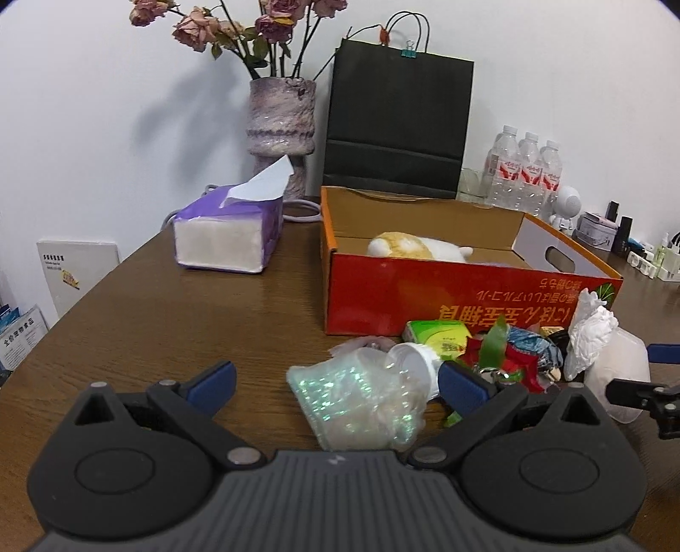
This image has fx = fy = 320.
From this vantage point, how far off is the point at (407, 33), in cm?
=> 50.2
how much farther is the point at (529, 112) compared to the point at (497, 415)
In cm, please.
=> 49.2
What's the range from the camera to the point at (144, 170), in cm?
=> 64.6
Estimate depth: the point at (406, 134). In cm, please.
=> 51.7
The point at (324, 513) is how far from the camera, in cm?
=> 4.3
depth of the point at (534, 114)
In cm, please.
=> 56.6
